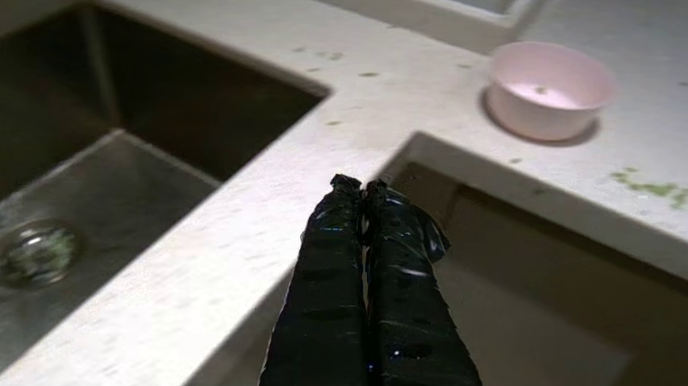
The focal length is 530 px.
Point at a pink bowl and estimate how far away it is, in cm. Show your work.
Location: (552, 89)
Opposite edges: (491, 83), (609, 101)
Apparent span = sqrt((609 - 491)**2 + (101 - 83)**2) = 119 px
Actual span ~ 11.9 cm
Depth = focal length * actual span / apparent span = 530 * 11.9 / 119 = 53.0 cm
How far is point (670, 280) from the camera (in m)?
0.47
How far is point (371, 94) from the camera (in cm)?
54.6
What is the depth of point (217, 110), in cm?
67.8
